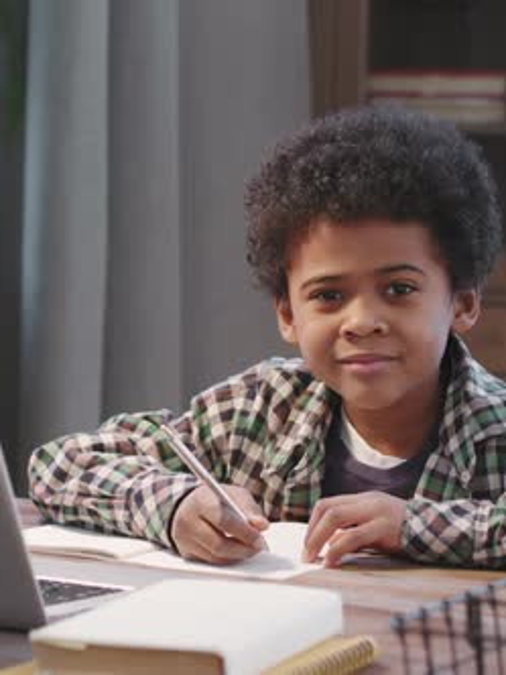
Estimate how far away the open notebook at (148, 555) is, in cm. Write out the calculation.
Edge pixels: (27, 549), (304, 547)
Actual span ≈ 20.6 cm
Span in the image = √((304 - 27)² + (549 - 547)²) = 277 px
Focal length ≈ 3050 px
Distance from the camera = focal length × actual span / span in the image = 3050 × 20.6 / 277 = 226.8 cm
